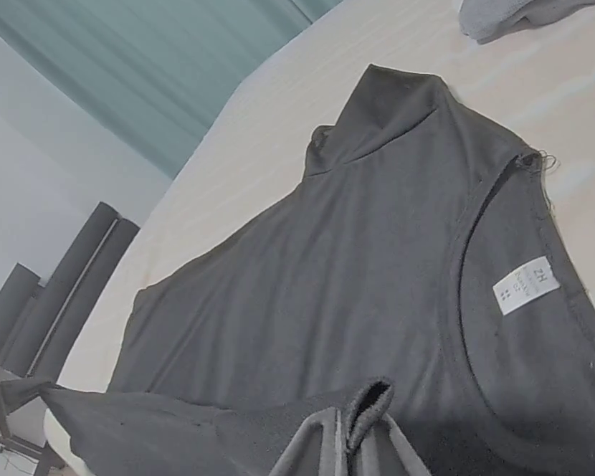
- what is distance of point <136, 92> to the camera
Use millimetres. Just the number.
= 2147
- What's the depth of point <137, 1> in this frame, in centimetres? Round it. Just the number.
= 164
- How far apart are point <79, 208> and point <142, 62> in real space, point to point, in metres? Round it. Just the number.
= 1.01
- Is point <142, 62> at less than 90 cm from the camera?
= no
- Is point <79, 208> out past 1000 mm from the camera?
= yes
